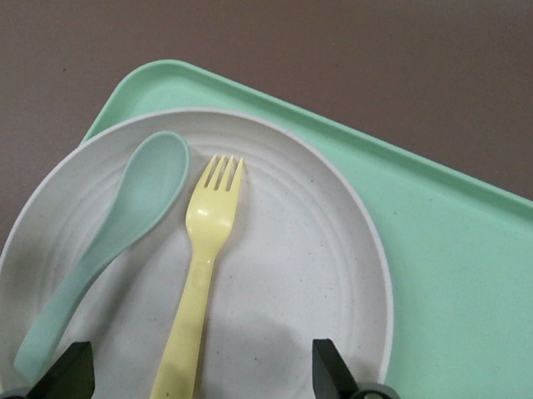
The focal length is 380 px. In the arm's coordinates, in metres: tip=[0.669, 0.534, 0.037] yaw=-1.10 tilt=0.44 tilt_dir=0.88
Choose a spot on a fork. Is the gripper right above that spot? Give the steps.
Fork: pixel (210, 217)
Spot straight below the gripper: (217, 347)
Gap right in the image ≈ 0.000 m
Gap up in the image ≈ 0.065 m
Image right, in the arm's axes = (cos(yaw), sin(yaw)) = (cos(-1.10), sin(-1.10)) = (0.454, -0.891)
Image up, in the arm's axes = (-sin(yaw), cos(yaw)) = (0.891, 0.454)
Move = gap right × image right + gap up × image up = 0.000 × (0.454, -0.891) + 0.065 × (0.891, 0.454) = (0.058, 0.030) m
Goal = tip + move = (0.669, 0.534) + (0.058, 0.030) = (0.727, 0.564) m
Length of the move = √(0.058² + 0.030²) = 0.065 m
Lined up (within 0.02 m)? 0.065 ≥ 0.02, so no
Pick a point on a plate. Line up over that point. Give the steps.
Plate: pixel (302, 275)
Spot straight below the gripper: (217, 347)
Gap right in the image ≈ 0.045 m
Gap up in the image ≈ 0.035 m
Image right, in the arm's axes = (cos(yaw), sin(yaw)) = (cos(-1.10), sin(-1.10)) = (0.454, -0.891)
Image up, in the arm's axes = (-sin(yaw), cos(yaw)) = (0.891, 0.454)
Move = gap right × image right + gap up × image up = 0.045 × (0.454, -0.891) + 0.035 × (0.891, 0.454) = (0.052, -0.024) m
Goal = tip + move = (0.669, 0.534) + (0.052, -0.024) = (0.721, 0.510) m
Length of the move = √(0.052² + (-0.024)²) = 0.057 m
Lined up to begin with (within 0.02 m)? 0.057 ≥ 0.02, so no
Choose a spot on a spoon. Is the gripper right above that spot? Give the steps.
Spoon: pixel (154, 177)
Spot straight below the gripper: (217, 347)
Gap right in the image ≈ -0.032 m
Gap up in the image ≈ 0.089 m
Image right, in the arm's axes = (cos(yaw), sin(yaw)) = (cos(-1.10), sin(-1.10)) = (0.454, -0.891)
Image up, in the arm's axes = (-sin(yaw), cos(yaw)) = (0.891, 0.454)
Move = gap right × image right + gap up × image up = -0.032 × (0.454, -0.891) + 0.089 × (0.891, 0.454) = (0.065, 0.069) m
Goal = tip + move = (0.669, 0.534) + (0.065, 0.069) = (0.734, 0.603) m
Length of the move = √(0.065² + 0.069²) = 0.095 m
Lined up (within 0.02 m)? 0.095 ≥ 0.02, so no
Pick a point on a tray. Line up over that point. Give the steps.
Tray: pixel (459, 235)
Spot straight below the gripper: (217, 347)
Gap right in the image ≈ 0.125 m
Gap up in the image ≈ 0.052 m
Image right, in the arm's axes = (cos(yaw), sin(yaw)) = (cos(-1.10), sin(-1.10)) = (0.454, -0.891)
Image up, in the arm's axes = (-sin(yaw), cos(yaw)) = (0.891, 0.454)
Move = gap right × image right + gap up × image up = 0.125 × (0.454, -0.891) + 0.052 × (0.891, 0.454) = (0.103, -0.088) m
Goal = tip + move = (0.669, 0.534) + (0.103, -0.088) = (0.772, 0.446) m
Length of the move = √(0.103² + (-0.088)²) = 0.135 m
Lined up to begin with (within 0.02 m)? 0.135 ≥ 0.02, so no
